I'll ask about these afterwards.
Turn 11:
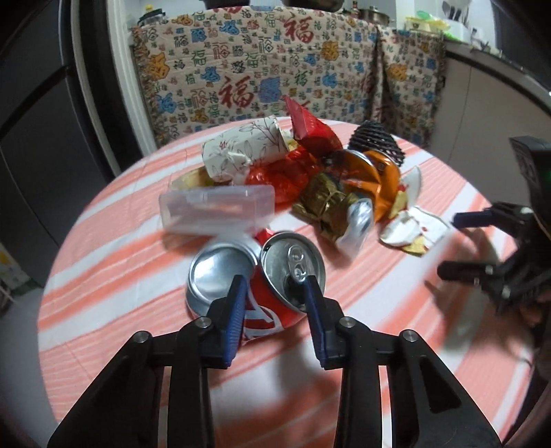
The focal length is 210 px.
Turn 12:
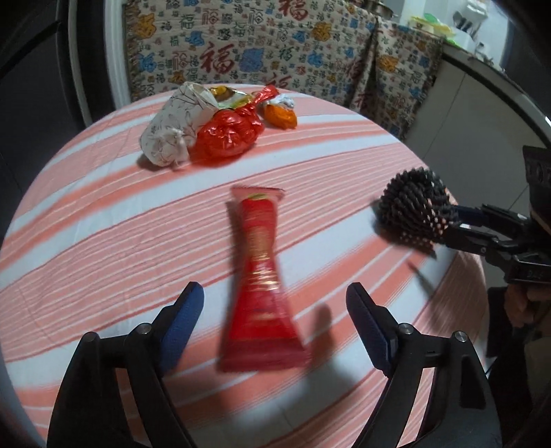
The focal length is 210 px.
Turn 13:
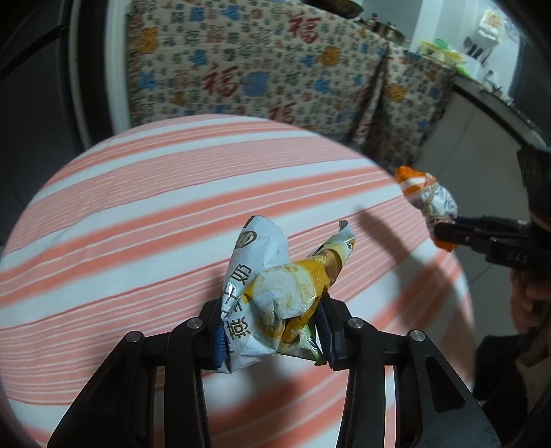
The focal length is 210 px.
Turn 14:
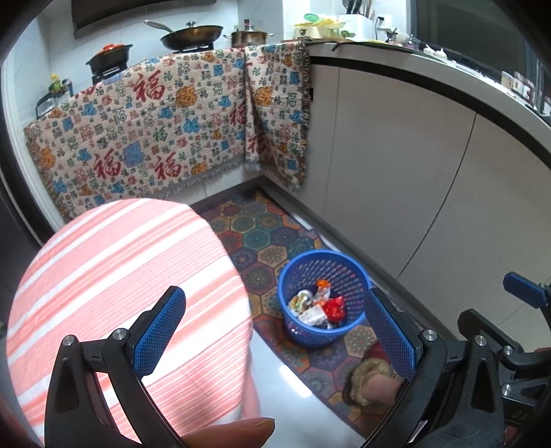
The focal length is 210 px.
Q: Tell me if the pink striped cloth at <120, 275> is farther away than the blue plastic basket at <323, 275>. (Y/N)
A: N
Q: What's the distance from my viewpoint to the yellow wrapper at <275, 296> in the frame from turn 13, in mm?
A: ~76 mm
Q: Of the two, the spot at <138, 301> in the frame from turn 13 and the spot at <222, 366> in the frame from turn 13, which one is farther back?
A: The spot at <138, 301> in the frame from turn 13
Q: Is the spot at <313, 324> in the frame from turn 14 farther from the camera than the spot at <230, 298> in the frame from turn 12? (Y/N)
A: Y
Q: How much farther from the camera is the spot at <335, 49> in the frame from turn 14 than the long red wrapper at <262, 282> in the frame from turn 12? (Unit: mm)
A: 319 mm
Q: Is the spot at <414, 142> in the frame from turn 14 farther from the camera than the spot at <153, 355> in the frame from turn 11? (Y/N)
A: Y
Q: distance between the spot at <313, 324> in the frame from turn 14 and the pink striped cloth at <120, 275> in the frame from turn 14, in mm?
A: ~527 mm
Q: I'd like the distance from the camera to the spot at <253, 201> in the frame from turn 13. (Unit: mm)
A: ~230 mm
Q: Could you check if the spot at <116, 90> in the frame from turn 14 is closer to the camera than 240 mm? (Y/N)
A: N
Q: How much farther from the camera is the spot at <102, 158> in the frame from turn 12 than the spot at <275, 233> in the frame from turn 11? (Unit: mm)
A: 67 mm
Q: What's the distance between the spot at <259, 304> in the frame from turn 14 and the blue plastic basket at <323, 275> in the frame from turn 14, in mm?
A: ~259 mm
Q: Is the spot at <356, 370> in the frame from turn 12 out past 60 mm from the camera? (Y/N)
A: Y
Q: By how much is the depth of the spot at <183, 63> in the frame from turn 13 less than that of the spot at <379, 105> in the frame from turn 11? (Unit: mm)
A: 319 mm
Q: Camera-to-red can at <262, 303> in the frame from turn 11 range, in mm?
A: ~111 mm
